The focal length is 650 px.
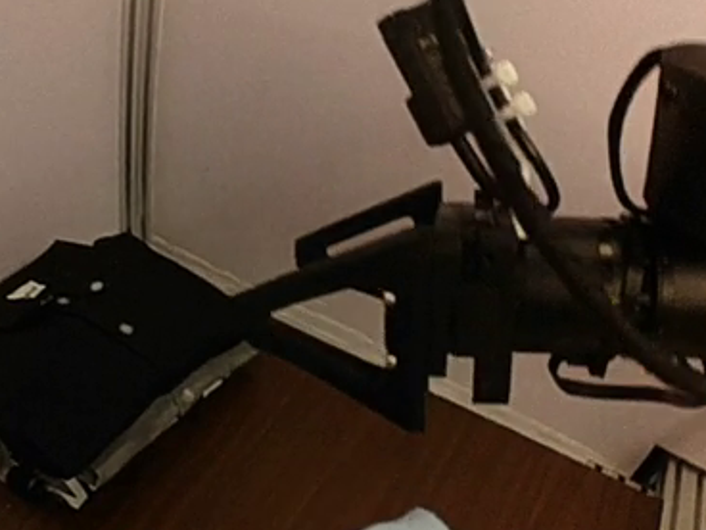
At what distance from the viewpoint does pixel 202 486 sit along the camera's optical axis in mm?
518

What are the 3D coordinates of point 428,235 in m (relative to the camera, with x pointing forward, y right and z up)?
(0.198, 0.023, 0.009)

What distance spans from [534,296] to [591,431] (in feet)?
1.755

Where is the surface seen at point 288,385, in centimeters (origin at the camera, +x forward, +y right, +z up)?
(64.3, -6.5, -12.1)

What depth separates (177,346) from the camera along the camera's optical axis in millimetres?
528

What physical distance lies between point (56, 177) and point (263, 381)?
1.078 ft

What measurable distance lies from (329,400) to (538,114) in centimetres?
34.2

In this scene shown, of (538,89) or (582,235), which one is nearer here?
(582,235)

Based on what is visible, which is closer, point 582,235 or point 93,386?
point 582,235

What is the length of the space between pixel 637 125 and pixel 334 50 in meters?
0.296

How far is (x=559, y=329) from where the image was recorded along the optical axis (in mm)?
229

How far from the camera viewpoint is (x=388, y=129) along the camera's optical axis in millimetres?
636

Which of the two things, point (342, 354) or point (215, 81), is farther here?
point (215, 81)

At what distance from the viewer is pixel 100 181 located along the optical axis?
74.7cm

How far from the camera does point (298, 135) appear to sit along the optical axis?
0.683 meters

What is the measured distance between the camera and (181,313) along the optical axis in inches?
22.40

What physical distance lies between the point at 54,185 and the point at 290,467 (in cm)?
41.1

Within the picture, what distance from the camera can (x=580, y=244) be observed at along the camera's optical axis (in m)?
0.231

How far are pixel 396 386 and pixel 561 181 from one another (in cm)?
42.9

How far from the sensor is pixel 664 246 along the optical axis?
8.85 inches

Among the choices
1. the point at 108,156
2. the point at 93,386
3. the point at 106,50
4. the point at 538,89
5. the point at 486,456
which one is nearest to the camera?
the point at 93,386

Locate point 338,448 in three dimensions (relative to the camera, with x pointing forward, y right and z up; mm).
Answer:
(583, -13, -170)

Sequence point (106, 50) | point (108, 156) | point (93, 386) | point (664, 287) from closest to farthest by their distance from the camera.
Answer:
1. point (664, 287)
2. point (93, 386)
3. point (106, 50)
4. point (108, 156)
